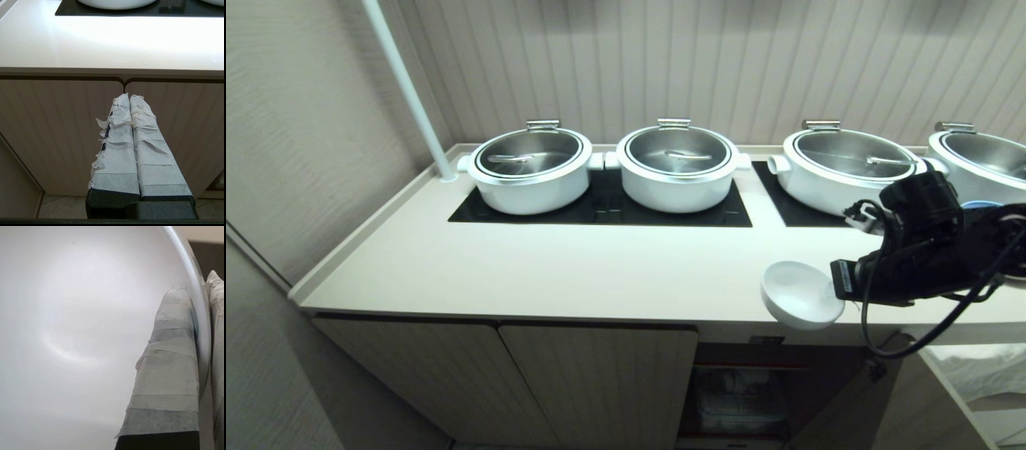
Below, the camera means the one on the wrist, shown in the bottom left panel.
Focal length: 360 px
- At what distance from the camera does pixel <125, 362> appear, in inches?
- Pixel <125, 362> sits about 7.1 in away.
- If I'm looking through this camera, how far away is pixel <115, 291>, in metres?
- Approximately 0.174 m.
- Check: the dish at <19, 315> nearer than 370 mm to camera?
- Yes.
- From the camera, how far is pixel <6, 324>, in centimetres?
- About 17.7 cm.
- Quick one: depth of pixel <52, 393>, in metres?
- That's 0.178 m.
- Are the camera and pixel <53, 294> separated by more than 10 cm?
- Yes.
